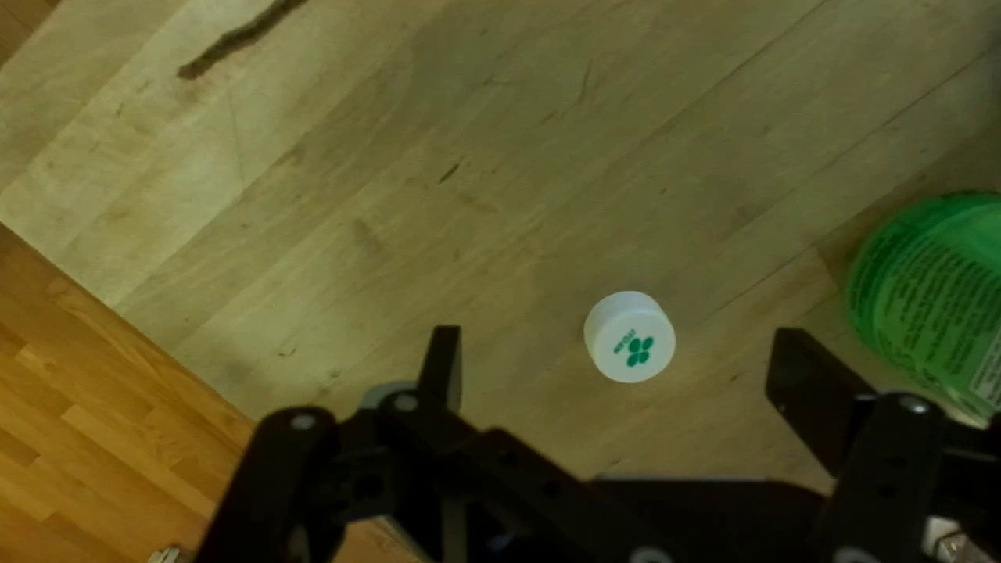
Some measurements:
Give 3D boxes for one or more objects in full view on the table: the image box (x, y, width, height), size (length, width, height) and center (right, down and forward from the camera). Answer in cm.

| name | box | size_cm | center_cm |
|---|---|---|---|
| white bottle cap | [584, 291, 92, 91] | [2.9, 2.9, 1.6] | [4.5, 1.8, 20.4] |

